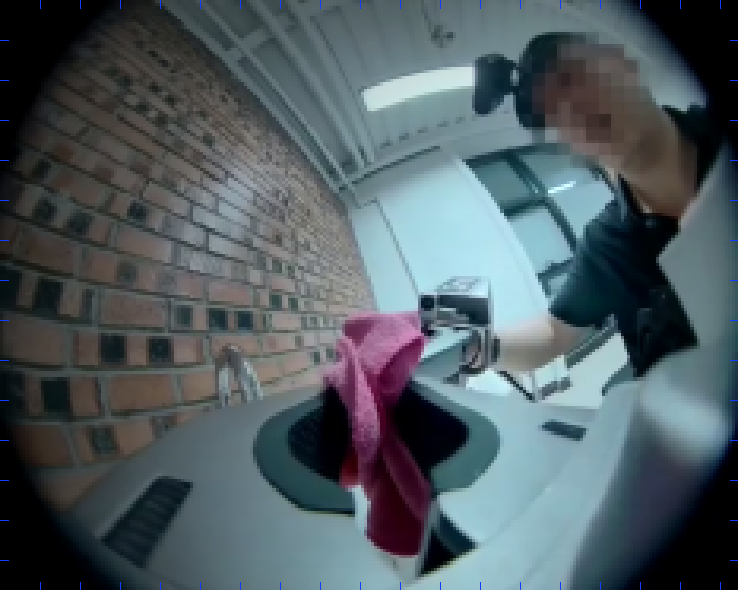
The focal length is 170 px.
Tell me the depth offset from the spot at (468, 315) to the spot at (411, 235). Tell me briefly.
The spot at (411, 235) is farther by 141 cm.
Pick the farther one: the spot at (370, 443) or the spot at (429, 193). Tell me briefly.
The more distant is the spot at (429, 193).
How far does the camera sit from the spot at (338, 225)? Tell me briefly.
That's 132 cm.
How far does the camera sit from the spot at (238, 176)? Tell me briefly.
I'd say 43 cm.
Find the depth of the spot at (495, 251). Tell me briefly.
Somewhere near 132 cm.
